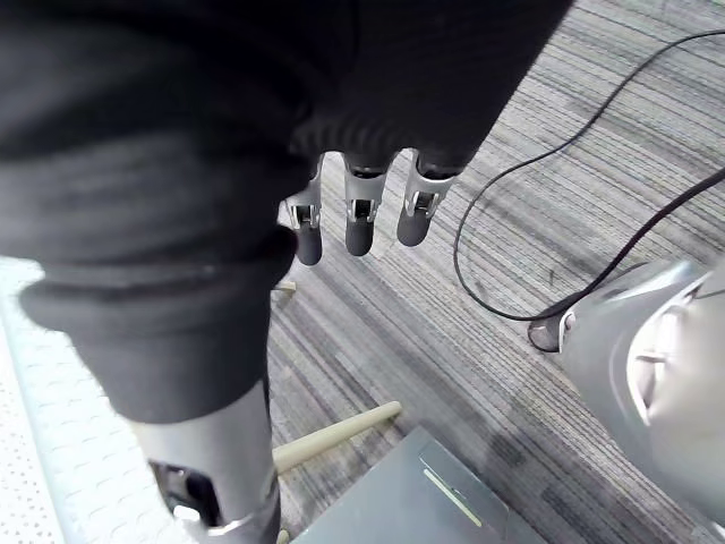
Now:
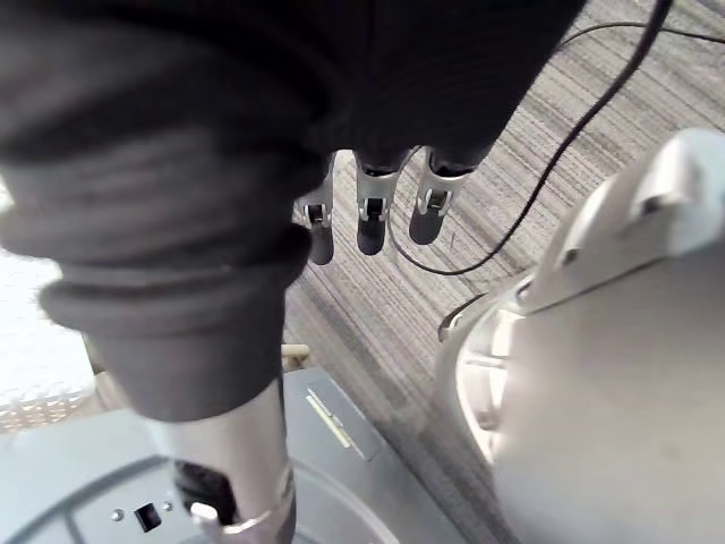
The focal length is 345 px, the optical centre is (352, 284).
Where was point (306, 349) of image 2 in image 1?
[398, 406]
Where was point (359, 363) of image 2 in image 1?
[461, 417]
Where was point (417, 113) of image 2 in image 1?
on the gripper
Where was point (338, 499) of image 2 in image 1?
out of view
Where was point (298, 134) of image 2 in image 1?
on the gripper
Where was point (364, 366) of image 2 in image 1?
[466, 421]
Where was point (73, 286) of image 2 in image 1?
on the gripper
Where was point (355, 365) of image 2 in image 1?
[456, 420]
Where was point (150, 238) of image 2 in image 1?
on the gripper
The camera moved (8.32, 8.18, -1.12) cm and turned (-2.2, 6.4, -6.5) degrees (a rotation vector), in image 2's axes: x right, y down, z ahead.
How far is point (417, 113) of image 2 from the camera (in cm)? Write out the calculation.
In image 1: it moves with the camera, so can't triangulate
Estimated depth ~ 7.2 cm
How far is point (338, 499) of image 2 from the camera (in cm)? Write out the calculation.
In image 1: out of view, so can't triangulate
Estimated depth ~ 44.2 cm
